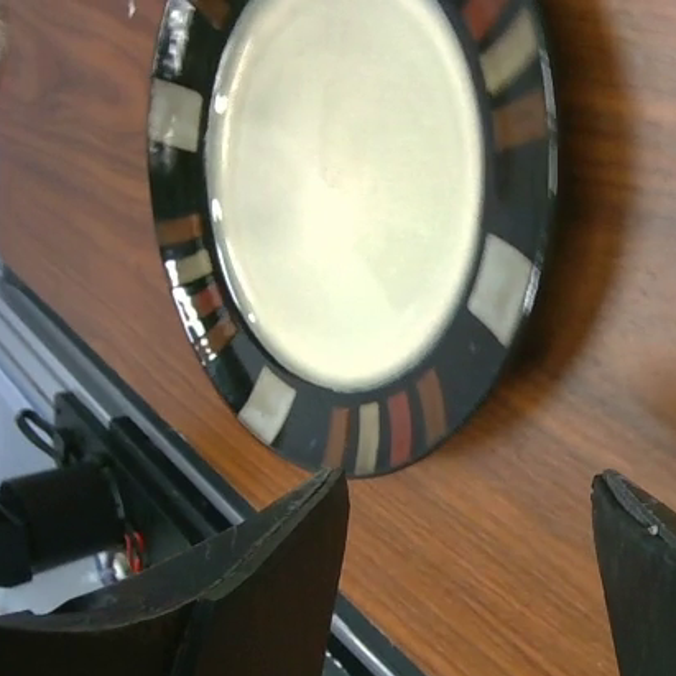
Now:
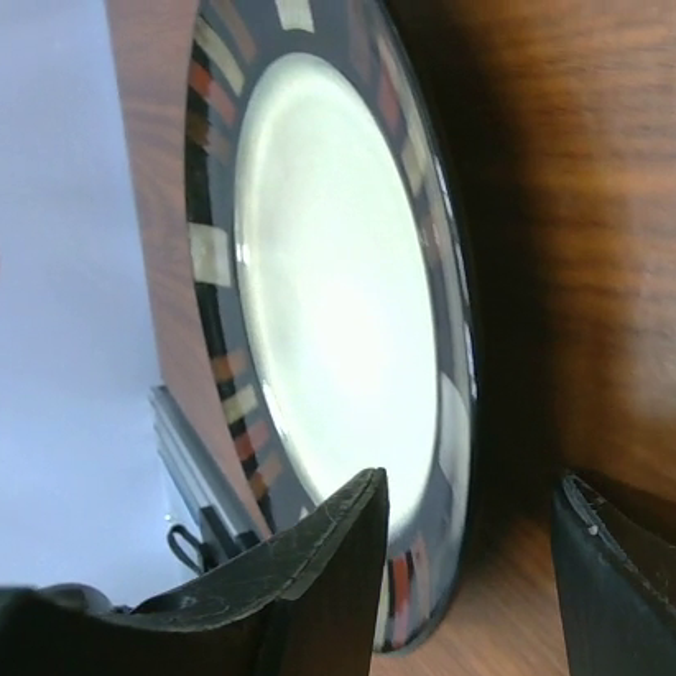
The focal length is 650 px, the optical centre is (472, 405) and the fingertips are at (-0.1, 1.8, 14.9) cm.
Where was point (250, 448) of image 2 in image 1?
[212, 305]
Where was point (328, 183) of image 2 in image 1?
[358, 69]
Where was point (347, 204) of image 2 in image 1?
[382, 92]
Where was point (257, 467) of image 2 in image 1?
[218, 322]
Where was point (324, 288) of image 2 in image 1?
[331, 166]
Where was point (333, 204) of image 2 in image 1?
[361, 90]
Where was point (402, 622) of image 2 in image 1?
[407, 450]
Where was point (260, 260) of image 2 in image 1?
[245, 133]
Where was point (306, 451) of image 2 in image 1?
[271, 318]
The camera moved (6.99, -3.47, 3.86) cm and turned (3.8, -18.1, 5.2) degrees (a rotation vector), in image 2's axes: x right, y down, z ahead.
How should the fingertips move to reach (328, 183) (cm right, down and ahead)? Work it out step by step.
Same point in image 1: (358, 69)
Lens distortion: small
Corrected for the turn = (358, 69) rotated by (-3.8, 18.1, -5.2) degrees = (538, 128)
Parallax in x = 538 − 328 = 210 px
Pixels from centre = 538 − 472 = 66 px
Depth = (focal length × move right − pixels from centre × move ahead) / parallax = (650 × 6.99 − 66 × 3.86) / 210 = (4543.5 − 254.76) / 210 = 4288.74 / 210 = 20.4 cm
Right of the camera = (x − centre x) × depth / focal length = (328 − 472) × 20.4 / 650 = -4.5 cm
Down from the camera = (y − centre y) × depth / focal length = (183 − 405) × 20.4 / 650 = -7.0 cm
Offset = (right, down, depth) − fingertips = (-4.5, -7.0, 20.4) − (-0.1, 1.8, 14.9) = (-4.4, -8.8, 5.5) cm
Is that point where the fingertips would close? no
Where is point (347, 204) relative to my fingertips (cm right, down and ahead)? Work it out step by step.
Same point in image 1: (382, 92)
Lens distortion: small
Corrected for the turn = (382, 92) rotated by (-3.8, 18.1, -5.2) degrees = (563, 144)
Parallax in x = 563 − 347 = 216 px
Pixels from centre = 563 − 472 = 91 px
Depth = (focal length × move right − pixels from centre × move ahead) / parallax = (650 × 6.99 − 91 × 3.86) / 216 = (4543.5 − 351.26) / 216 = 4192.24 / 216 = 19.4 cm
Right of the camera = (x − centre x) × depth / focal length = (347 − 472) × 19.4 / 650 = -3.7 cm
Down from the camera = (y − centre y) × depth / focal length = (204 − 405) × 19.4 / 650 = -6.0 cm
Offset = (right, down, depth) − fingertips = (-3.7, -6.0, 19.4) − (-0.1, 1.8, 14.9) = (-3.6, -7.8, 4.5) cm
Is that point where the fingertips would close? no
